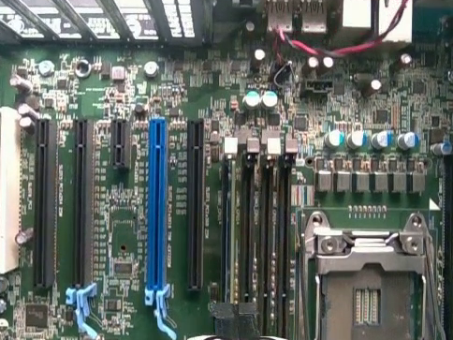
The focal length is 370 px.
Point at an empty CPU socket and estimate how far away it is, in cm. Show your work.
Position in the image: (366, 294)
Edge pixels: (308, 291), (425, 286)
Size in pixels = sqrt((425 - 308)**2 + (291 - 286)**2) = 117 px
Real size ~ 6.6 cm
Distance = focal length * real size / size in pixels = 370 * 6.6 / 117 = 20.9 cm
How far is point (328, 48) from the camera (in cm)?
20.9
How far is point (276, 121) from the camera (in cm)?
20.7
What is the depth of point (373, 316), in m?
0.20
